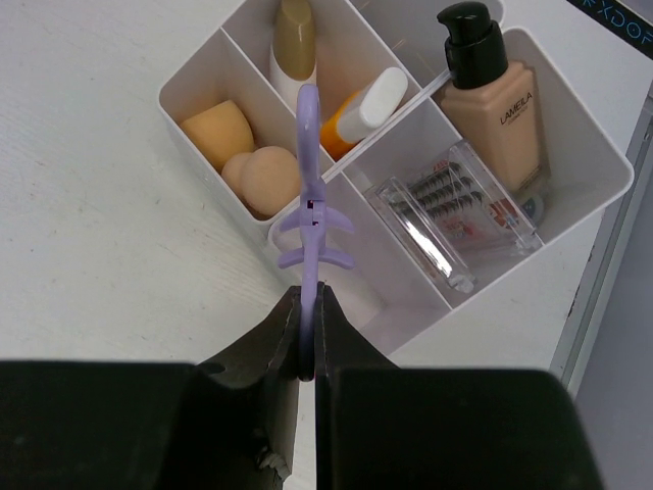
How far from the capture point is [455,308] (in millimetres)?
204

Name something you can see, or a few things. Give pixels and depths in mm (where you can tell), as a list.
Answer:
- egg sponges [219, 127]: 238 mm
- orange tube [352, 111]: 190 mm
- white tray [601, 153]: 189 mm
- clear lash case [454, 209]
- upright pump bottle [497, 97]: 170 mm

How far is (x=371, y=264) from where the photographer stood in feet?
0.828

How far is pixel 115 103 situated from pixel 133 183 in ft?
0.192

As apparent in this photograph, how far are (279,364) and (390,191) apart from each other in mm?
145

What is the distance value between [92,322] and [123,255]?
0.046 meters

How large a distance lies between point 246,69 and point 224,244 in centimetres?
11.7

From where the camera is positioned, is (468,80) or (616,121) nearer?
(468,80)

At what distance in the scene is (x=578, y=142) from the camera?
0.635 feet

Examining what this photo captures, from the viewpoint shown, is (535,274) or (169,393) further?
(535,274)

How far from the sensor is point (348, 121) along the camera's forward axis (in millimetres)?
193

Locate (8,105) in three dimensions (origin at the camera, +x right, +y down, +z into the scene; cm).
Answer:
(-21.0, -9.6, 26.1)

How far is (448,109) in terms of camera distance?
0.189 metres

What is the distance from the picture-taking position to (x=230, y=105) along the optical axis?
9.52 inches

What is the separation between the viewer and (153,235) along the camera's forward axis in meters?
0.268

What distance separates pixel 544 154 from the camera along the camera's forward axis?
0.200 metres

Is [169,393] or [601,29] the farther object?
[601,29]

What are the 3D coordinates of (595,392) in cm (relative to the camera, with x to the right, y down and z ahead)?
(22.4, 11.8, 33.0)
